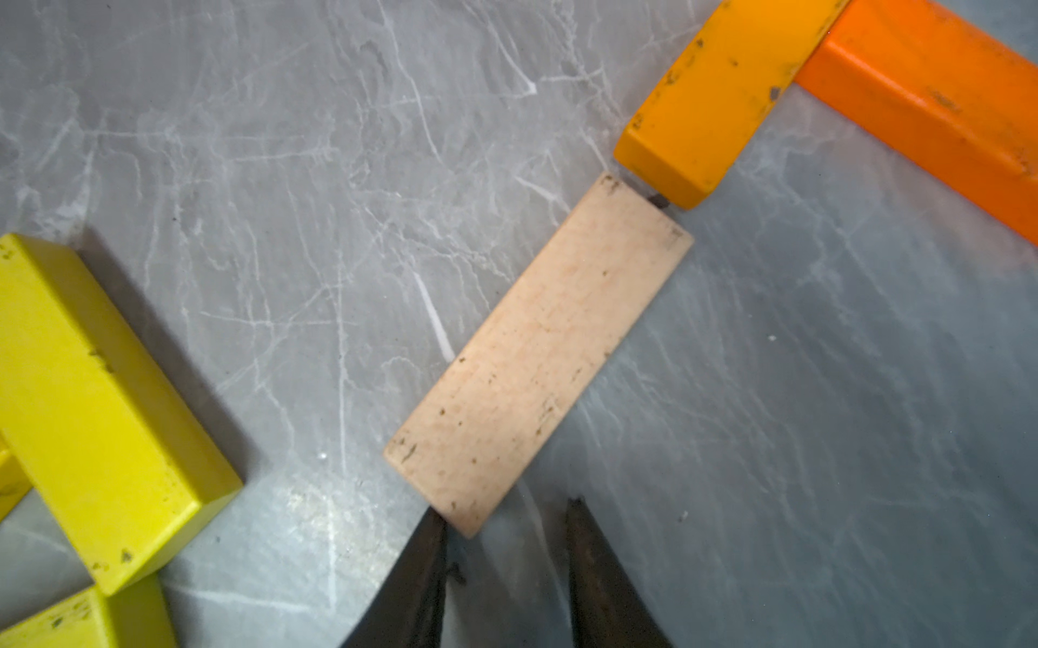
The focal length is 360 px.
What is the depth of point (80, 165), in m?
0.12
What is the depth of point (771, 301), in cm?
10.7
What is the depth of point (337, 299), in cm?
11.0
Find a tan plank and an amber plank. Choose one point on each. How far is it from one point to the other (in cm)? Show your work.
Tan plank: at (539, 358), depth ≈ 9.3 cm
Amber plank: at (724, 95), depth ≈ 10.2 cm
Difference across the image ≈ 8.6 cm
Depth difference = 10.2 − 9.3 = 0.9 cm
Straight-line distance = √(difference across the image² + depth difference²) = √(8.6² + 0.9²) = 8.6 cm
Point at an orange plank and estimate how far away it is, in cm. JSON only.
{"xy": [926, 106], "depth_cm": 10.0}
